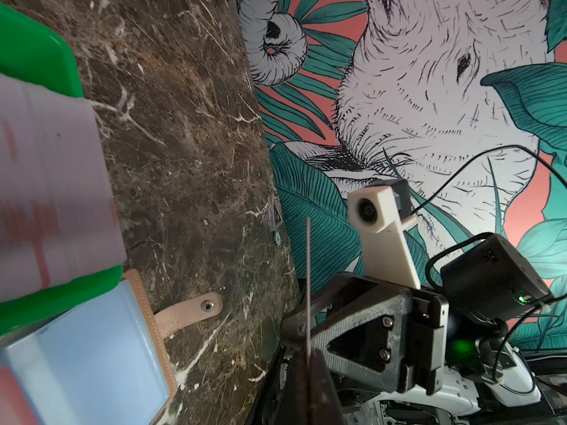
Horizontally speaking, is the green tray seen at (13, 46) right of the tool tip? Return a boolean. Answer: false
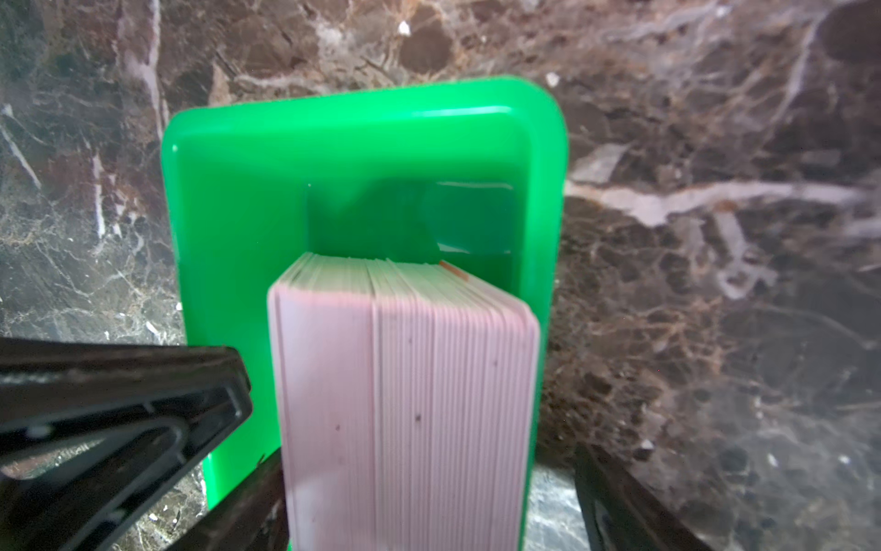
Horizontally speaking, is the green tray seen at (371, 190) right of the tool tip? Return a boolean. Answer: false
